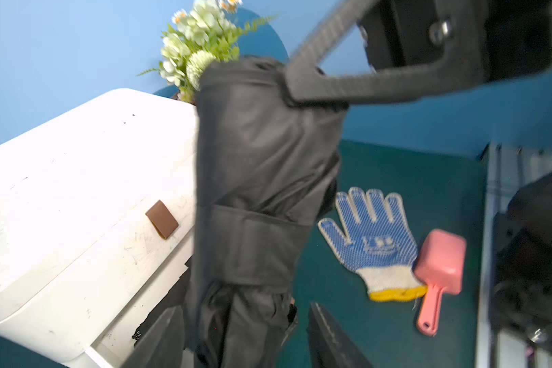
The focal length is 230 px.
Looking at the blue dotted glove, how wide is it in cm?
12.6 cm
How much length does the blue dotted glove have in cm?
20.1 cm
Judging from the image, how far is the pink scoop near (438,270) from the umbrella near (258,179) in cm?
34.3 cm
